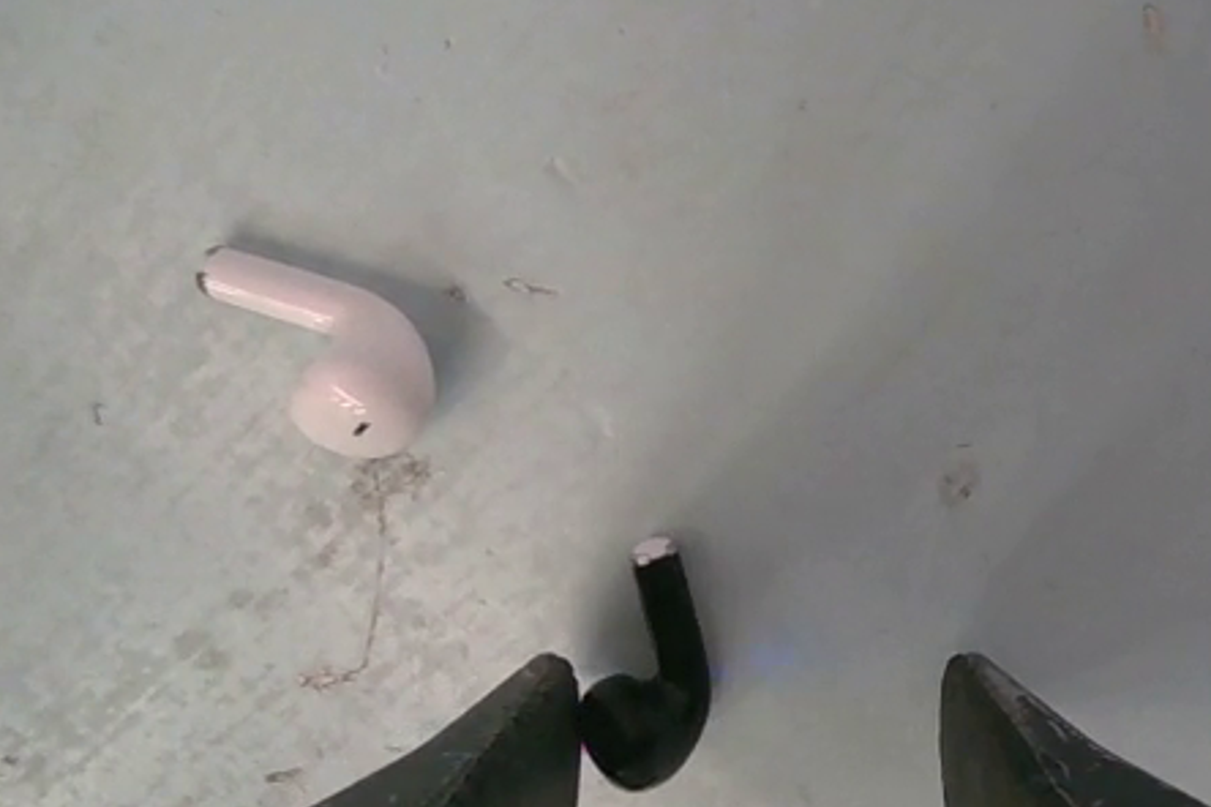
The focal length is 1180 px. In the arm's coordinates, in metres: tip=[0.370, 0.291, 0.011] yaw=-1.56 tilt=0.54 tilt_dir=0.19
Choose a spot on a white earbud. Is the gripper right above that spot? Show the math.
White earbud: at (377, 369)
Spot straight below the gripper: (757, 663)
Offset right in the image: about -0.041 m
Offset up in the image: about 0.041 m
Image right, in the arm's axes = (cos(yaw), sin(yaw)) = (cos(-1.56), sin(-1.56)) = (0.011, -1.000)
Image up, in the arm's axes = (-sin(yaw), cos(yaw)) = (1.000, 0.011)
Move = offset right * image right + offset up * image up = -0.041 * (0.011, -1.000) + 0.041 * (1.000, 0.011) = (0.041, 0.041) m
Goal = tip + move = (0.370, 0.291) + (0.041, 0.041) = (0.411, 0.332) m
Distance to move = sqrt(0.041^2 + 0.041^2) = 0.058 m
Lined up (within 0.02 m)? 0.058 >= 0.02, so no
